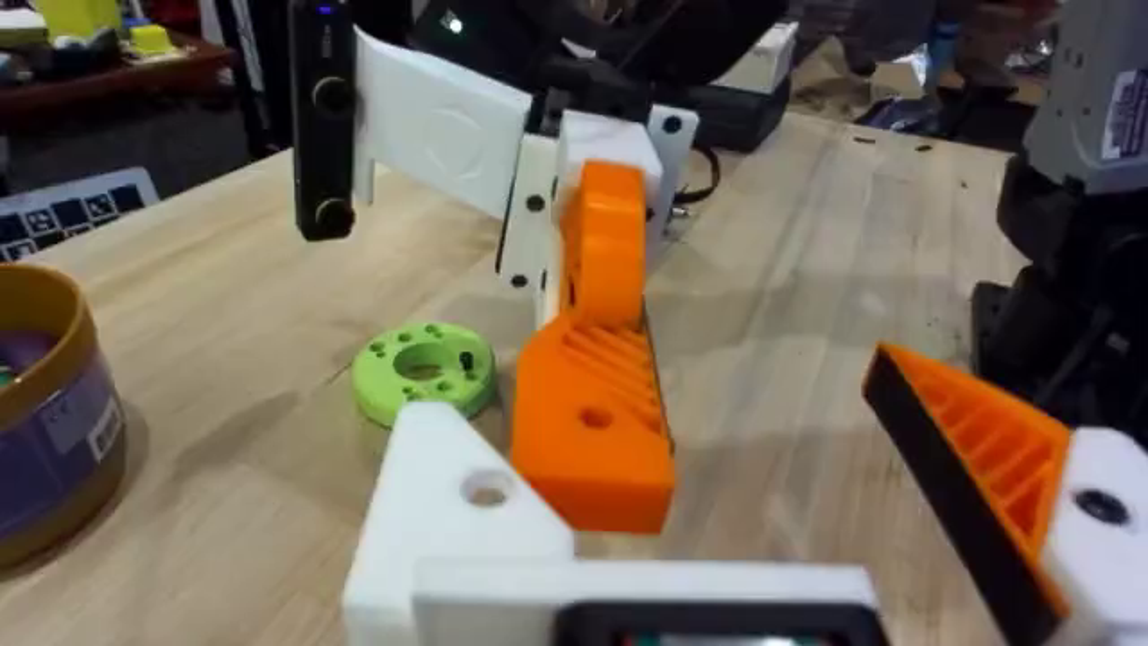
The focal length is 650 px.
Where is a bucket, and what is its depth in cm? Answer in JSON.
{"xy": [43, 431], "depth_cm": 28.4}
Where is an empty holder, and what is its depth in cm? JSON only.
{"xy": [379, 379], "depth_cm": 39.4}
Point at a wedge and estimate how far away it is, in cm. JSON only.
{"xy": [592, 388], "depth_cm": 17.1}
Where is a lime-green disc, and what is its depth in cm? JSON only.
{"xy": [427, 374], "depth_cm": 42.7}
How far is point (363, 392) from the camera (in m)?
0.387
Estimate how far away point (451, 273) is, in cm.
53.6
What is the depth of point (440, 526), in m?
0.123
